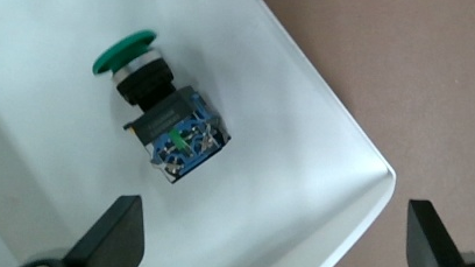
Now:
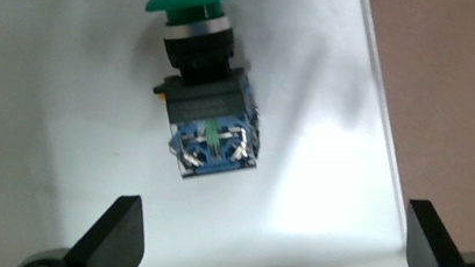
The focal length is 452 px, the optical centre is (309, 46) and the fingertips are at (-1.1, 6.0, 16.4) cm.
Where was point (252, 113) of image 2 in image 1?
[202, 112]
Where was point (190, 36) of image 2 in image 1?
[129, 75]
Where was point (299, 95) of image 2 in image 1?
[243, 85]
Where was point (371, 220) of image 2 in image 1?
[351, 158]
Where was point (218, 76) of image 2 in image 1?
[164, 95]
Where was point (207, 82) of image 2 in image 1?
[157, 102]
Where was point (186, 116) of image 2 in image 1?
[152, 134]
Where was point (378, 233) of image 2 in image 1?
[362, 167]
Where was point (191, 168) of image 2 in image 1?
[176, 174]
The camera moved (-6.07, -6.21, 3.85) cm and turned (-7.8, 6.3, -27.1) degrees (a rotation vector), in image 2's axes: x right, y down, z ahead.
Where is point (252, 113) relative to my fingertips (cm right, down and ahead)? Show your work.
Match in image 1: (202, 112)
Lens distortion: small
Without the rotation = (202, 112) rotated by (7.8, -6.3, 27.1) degrees = (145, -16)
Shift in y = -16 - 113 = -129 px
Pixels from centre = -16 - 46 = -62 px
Depth = (focal length × move down - pixels from centre × move ahead) / shift = (452 × (-6.21) - (-62) × 3.85) / (-129) = (-2806.92 - (-238.7)) / (-129) = -2568.22 / (-129) = 19.9 cm
Right of the camera = (x - centre x) × depth / focal length = (252 - 309) × 19.9 / 452 = -2.5 cm
Down from the camera = (y - centre y) × depth / focal length = (113 - 46) × 19.9 / 452 = 2.9 cm
From the fingertips = (right, down, depth) - fingertips = (-2.5, 2.9, 19.9) - (-1.1, 6.0, 16.4) = (-1.4, -3.1, 3.5) cm
Would closing now pinch that exact spot? no
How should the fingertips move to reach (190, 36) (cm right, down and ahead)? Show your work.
Match in image 1: (129, 75)
Lens distortion: small
Without the rotation = (129, 75) rotated by (7.8, -6.3, 27.1) degrees = (89, -88)
Shift in y = -88 - 36 = -124 px
Pixels from centre = -88 - 46 = -134 px
Depth = (focal length × move down - pixels from centre × move ahead) / shift = (452 × (-6.21) - (-134) × 3.85) / (-124) = (-2806.92 - (-515.9)) / (-124) = -2291.02 / (-124) = 18.5 cm
Right of the camera = (x - centre x) × depth / focal length = (190 - 309) × 18.5 / 452 = -4.9 cm
Down from the camera = (y - centre y) × depth / focal length = (36 - 46) × 18.5 / 452 = -0.4 cm
From the fingertips = (right, down, depth) - fingertips = (-4.9, -0.4, 18.5) - (-1.1, 6.0, 16.4) = (-3.8, -6.4, 2.1) cm
Would closing now pinch that exact spot? no
